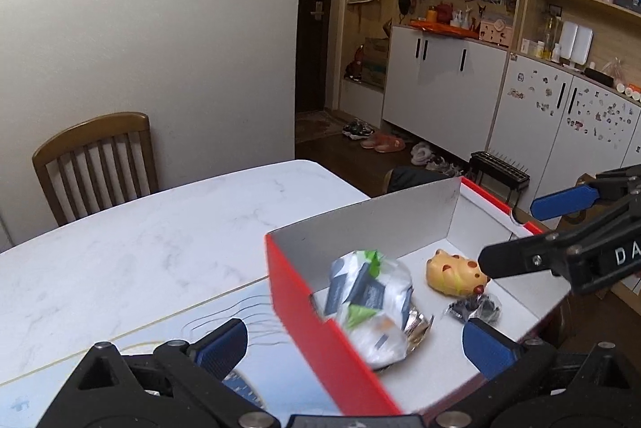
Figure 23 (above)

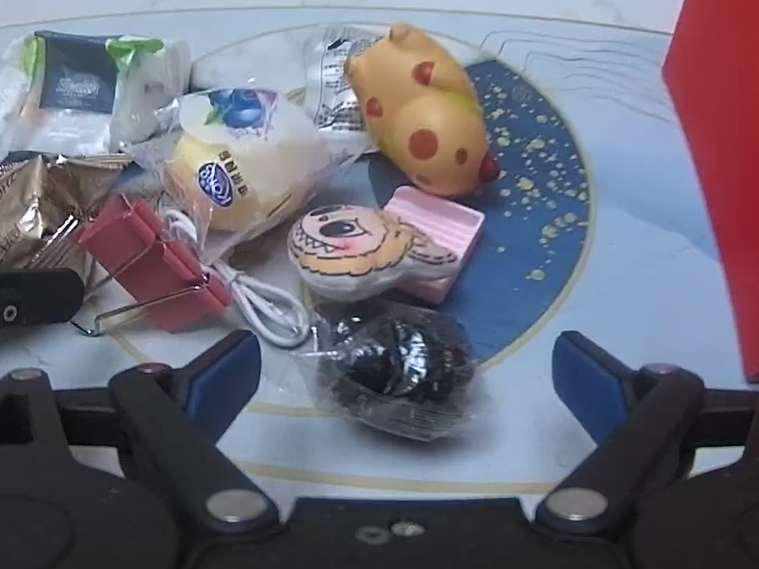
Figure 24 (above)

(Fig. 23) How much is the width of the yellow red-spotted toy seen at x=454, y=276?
Around 50 millimetres across.
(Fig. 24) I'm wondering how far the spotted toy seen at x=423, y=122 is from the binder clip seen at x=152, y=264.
About 116 millimetres apart.
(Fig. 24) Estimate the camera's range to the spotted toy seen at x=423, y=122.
It's roughly 226 millimetres from the lens.
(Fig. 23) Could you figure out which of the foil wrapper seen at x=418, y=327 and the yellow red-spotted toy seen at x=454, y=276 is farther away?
The yellow red-spotted toy lies farther out.
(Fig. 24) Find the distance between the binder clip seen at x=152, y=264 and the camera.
It's about 186 millimetres away.
